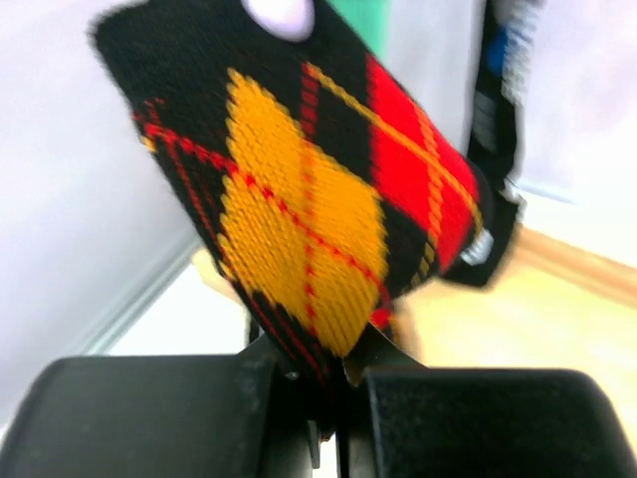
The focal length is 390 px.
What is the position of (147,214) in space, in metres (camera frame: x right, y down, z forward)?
(-0.223, -0.032, 0.490)

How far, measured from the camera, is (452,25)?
491 millimetres

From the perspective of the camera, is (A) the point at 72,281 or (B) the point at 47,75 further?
(A) the point at 72,281

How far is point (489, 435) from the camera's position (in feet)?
0.098

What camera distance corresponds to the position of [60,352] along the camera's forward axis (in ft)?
1.446

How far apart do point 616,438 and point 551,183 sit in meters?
0.634

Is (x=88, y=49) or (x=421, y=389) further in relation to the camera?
(x=88, y=49)

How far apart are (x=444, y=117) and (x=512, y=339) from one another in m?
0.335

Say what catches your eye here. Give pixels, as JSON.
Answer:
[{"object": "argyle sock", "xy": [310, 209]}]

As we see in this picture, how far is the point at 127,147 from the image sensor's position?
432 mm

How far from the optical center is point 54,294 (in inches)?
16.26

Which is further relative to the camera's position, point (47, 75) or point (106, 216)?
point (106, 216)

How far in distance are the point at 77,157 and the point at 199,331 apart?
0.217 metres

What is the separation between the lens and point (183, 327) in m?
0.431

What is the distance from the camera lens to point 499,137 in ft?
0.988

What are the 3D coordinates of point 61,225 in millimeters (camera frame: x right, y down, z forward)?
(-268, -14, 394)

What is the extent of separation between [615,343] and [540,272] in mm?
103

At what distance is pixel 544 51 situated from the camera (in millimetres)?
463
